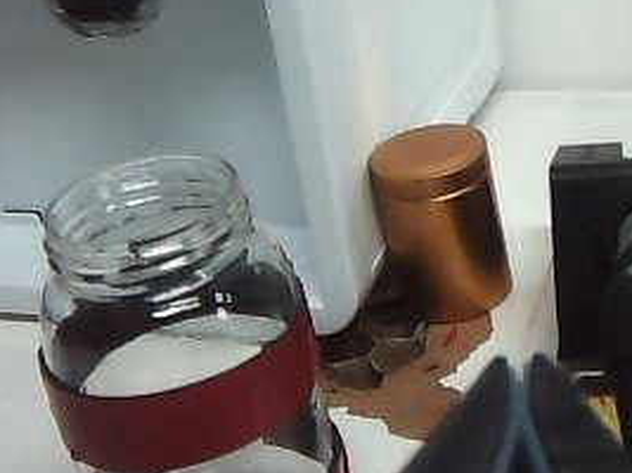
The point at (458, 29) has a depth from the camera of 51.8cm.
In the real scene, the point at (129, 55) and the point at (469, 67) are separated by 17.9cm, point to point.
Relative to the camera, the point at (616, 190) sits at a depth of 35.4cm.
The camera sees the point at (469, 67) at a depth of 53.8cm.
When the point at (616, 192) and the point at (129, 55) are compared by distance to the camera, the closer is the point at (616, 192).
Seen from the camera, of the point at (323, 24) and the point at (60, 183) the further one is the point at (60, 183).
